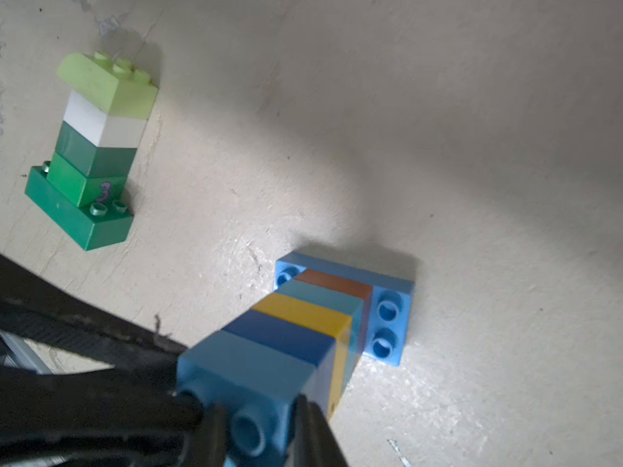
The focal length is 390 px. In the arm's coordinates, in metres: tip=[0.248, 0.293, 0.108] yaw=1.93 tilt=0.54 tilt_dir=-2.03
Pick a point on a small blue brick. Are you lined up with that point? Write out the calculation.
Small blue brick: pixel (305, 338)
Where the gripper would land: (264, 434)
Gap right in the picture ≈ 0.005 m
Gap up in the picture ≈ 0.016 m
Picture right, in the arm's axes = (cos(yaw), sin(yaw)) = (cos(1.93), sin(1.93)) = (-0.352, 0.936)
Picture up, in the arm's axes = (-sin(yaw), cos(yaw)) = (-0.936, -0.352)
Move = gap right · picture right + gap up · picture up = 0.005 · (-0.352, 0.936) + 0.016 · (-0.936, -0.352) = (-0.017, -0.001) m
Target = tip + move = (0.248, 0.293) + (-0.017, -0.001) = (0.231, 0.292) m
Length of the move = √((-0.017)² + (-0.001)²) = 0.017 m
Lined up (within 0.02 m)? 0.017 < 0.02, so yes
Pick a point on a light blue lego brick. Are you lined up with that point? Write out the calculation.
Light blue lego brick: pixel (390, 312)
Where the gripper would land: (264, 434)
Gap right in the picture ≈ 0.022 m
Gap up in the picture ≈ 0.004 m
Picture right, in the arm's axes = (cos(yaw), sin(yaw)) = (cos(1.93), sin(1.93)) = (-0.352, 0.936)
Picture up, in the arm's axes = (-sin(yaw), cos(yaw)) = (-0.936, -0.352)
Move = gap right · picture right + gap up · picture up = 0.022 · (-0.352, 0.936) + 0.004 · (-0.936, -0.352) = (-0.011, 0.019) m
Target = tip + move = (0.248, 0.293) + (-0.011, 0.019) = (0.237, 0.312) m
Length of the move = √((-0.011)² + 0.019²) = 0.022 m
Lined up (within 0.02 m)? 0.022 ≥ 0.02, so no
